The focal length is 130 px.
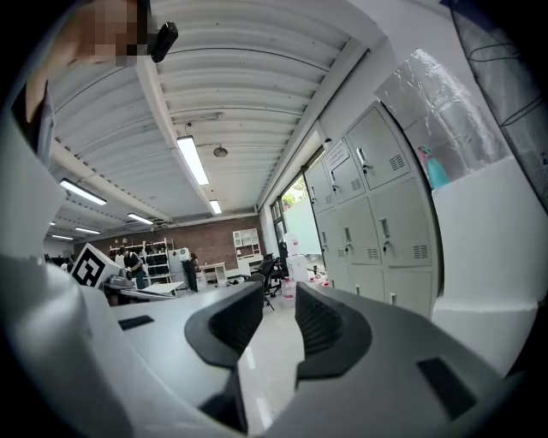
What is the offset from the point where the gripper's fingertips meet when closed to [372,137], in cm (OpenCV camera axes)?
(54.6, -52.4, 45.0)

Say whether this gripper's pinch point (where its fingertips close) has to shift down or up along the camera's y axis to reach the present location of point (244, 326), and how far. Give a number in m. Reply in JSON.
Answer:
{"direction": "down", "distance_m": 0.022}

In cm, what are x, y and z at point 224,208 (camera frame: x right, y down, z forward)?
(-195.5, -46.1, 462.7)

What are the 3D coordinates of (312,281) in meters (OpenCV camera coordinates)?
(0.564, 0.978, 1.947)

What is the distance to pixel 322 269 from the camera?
7.696 feet

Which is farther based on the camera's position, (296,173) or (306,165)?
(296,173)

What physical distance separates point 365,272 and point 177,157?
102.28 inches

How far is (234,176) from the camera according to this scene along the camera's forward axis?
2.92m

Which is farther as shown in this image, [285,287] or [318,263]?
[318,263]

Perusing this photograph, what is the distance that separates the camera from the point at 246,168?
2.73 m

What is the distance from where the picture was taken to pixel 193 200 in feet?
11.45

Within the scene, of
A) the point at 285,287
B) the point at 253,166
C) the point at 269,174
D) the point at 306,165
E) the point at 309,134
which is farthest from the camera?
the point at 269,174

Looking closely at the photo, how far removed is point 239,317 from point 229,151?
2.51 m

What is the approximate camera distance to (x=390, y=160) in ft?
1.66

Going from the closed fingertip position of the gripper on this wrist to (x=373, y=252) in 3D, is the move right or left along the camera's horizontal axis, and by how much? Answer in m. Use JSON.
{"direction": "right", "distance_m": 0.598}

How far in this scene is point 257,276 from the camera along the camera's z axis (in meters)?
2.19

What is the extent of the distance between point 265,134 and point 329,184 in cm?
154.5

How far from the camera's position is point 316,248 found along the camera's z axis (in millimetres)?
2595

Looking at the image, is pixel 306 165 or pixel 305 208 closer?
pixel 306 165

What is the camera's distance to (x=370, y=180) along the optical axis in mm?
642

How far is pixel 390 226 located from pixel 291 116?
1.92 meters

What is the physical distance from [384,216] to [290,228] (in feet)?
10.14

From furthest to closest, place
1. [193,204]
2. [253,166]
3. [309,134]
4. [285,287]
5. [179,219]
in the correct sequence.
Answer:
[179,219]
[193,204]
[253,166]
[285,287]
[309,134]

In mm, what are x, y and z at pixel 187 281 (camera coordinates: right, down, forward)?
(-2908, 1982, 3464)

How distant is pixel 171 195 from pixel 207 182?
160.7cm

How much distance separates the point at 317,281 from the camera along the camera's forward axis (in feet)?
6.32

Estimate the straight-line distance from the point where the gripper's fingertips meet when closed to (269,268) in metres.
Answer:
2.49
